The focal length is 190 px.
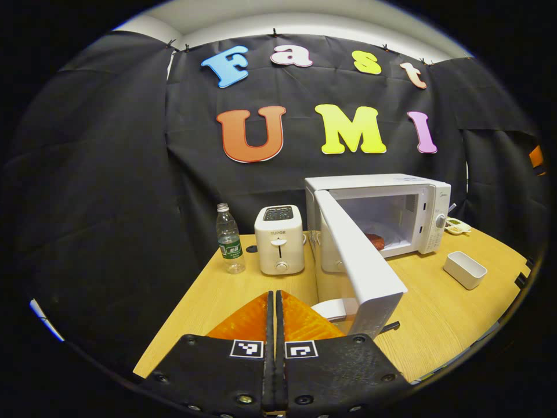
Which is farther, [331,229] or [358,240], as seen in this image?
[331,229]

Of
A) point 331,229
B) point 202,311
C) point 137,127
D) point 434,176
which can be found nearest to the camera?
point 331,229

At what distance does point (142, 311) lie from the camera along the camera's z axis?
1.673ft

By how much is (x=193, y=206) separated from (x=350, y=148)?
0.780 metres

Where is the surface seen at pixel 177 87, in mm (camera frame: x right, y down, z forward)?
(-511, -697, 630)

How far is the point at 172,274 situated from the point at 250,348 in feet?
2.713

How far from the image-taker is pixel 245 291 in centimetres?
39.9

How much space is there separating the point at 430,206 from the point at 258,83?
89.8cm

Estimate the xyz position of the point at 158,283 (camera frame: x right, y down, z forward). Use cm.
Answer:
(-52.3, 36.4, 61.7)

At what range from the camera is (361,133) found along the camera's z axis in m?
0.766

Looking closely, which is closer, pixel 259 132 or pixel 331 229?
pixel 331 229

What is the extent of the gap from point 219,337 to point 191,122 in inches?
35.09

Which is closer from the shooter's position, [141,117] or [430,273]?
[430,273]

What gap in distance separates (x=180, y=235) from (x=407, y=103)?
1.433 meters

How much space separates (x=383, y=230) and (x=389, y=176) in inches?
8.27

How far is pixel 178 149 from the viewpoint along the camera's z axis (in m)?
0.710

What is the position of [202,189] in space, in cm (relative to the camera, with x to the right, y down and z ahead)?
(-33.5, -9.8, 76.2)

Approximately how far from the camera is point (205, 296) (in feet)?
1.217

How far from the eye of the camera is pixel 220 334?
75 mm

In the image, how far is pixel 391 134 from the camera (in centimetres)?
76.2

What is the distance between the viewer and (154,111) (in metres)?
0.573

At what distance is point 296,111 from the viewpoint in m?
0.733

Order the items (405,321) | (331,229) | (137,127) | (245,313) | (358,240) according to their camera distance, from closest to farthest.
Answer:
(245,313) → (358,240) → (331,229) → (405,321) → (137,127)
